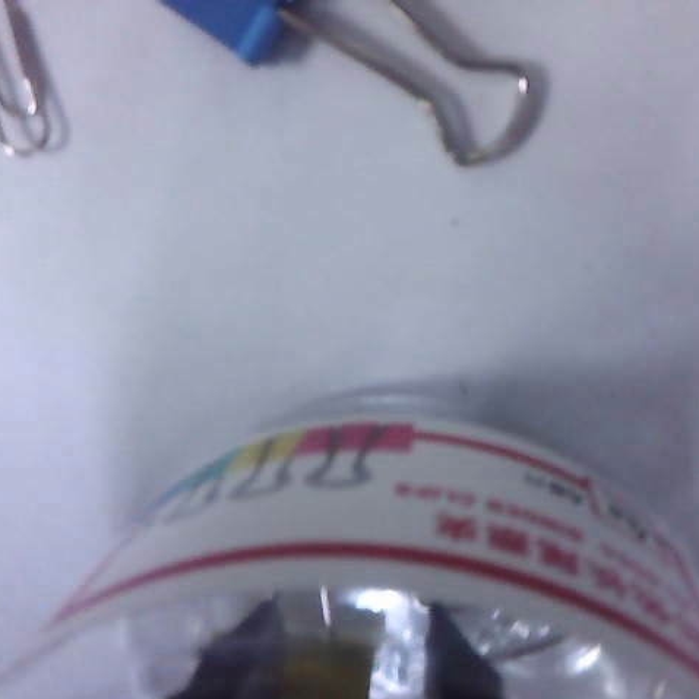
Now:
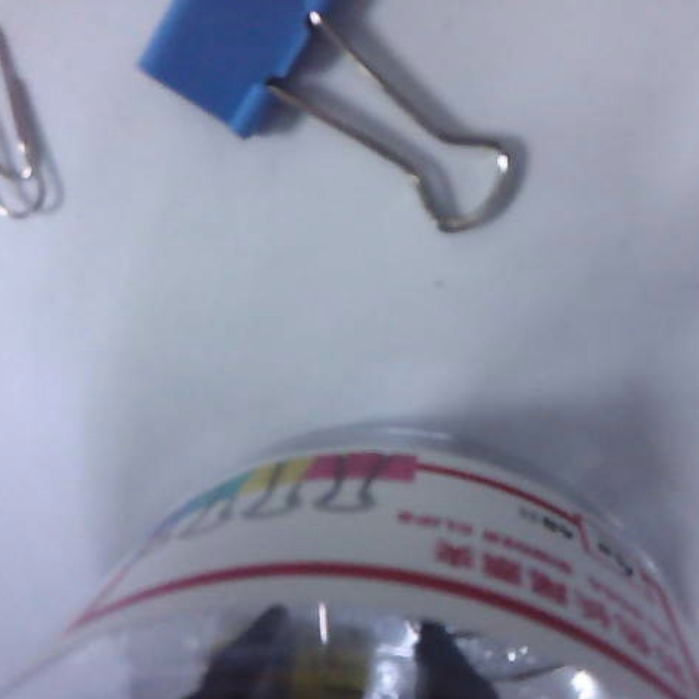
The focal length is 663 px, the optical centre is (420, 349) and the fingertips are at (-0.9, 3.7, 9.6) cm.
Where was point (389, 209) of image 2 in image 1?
[403, 143]
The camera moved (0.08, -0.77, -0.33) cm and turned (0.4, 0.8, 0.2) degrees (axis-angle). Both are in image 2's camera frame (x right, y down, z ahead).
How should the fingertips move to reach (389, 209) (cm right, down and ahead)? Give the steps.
Match in image 1: (403, 143)
Lens distortion: small
Without the rotation = (403, 143) rotated by (-0.4, -0.8, -0.2) degrees = (393, 148)
Disparity in y = 148 - 209 = -61 px
Pixels from centre = 148 - 349 = -201 px
Depth = (focal length * move down - pixels from centre * move ahead) / disparity = (663 * (-0.77) - (-201) * (-0.33)) / (-61) = (-510.51 - 66.33) / (-61) = -576.84 / (-61) = 9.5 cm
Right of the camera = (x - centre x) * depth / focal length = (389 - 420) * 9.5 / 663 = -0.4 cm
Down from the camera = (y - centre y) * depth / focal length = (209 - 349) * 9.5 / 663 = -2.0 cm
Offset = (right, down, depth) - fingertips = (-0.4, -2.0, 9.5) - (-0.9, 3.7, 9.6) = (0.5, -5.7, -0.1) cm
If I closed now, would that point be between the fingertips? no
